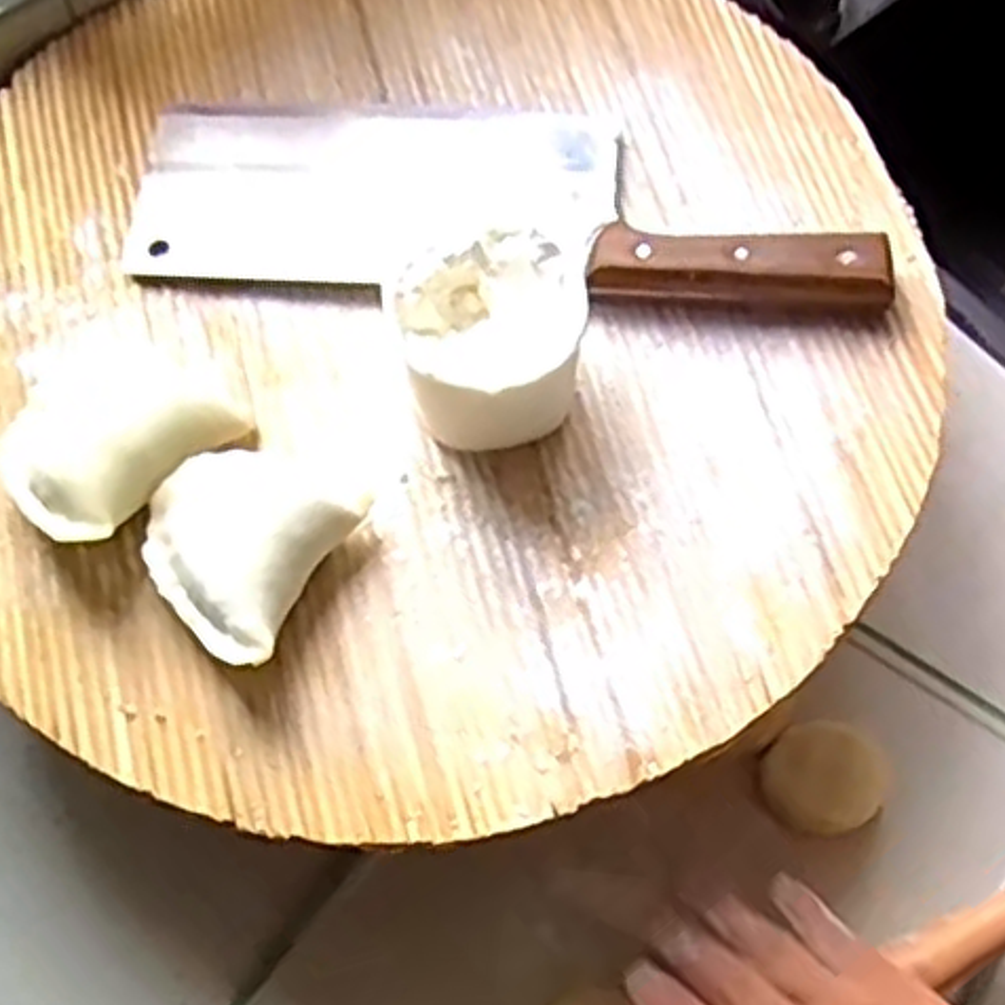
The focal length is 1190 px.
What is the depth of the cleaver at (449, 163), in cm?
49.1
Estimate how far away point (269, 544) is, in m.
0.416
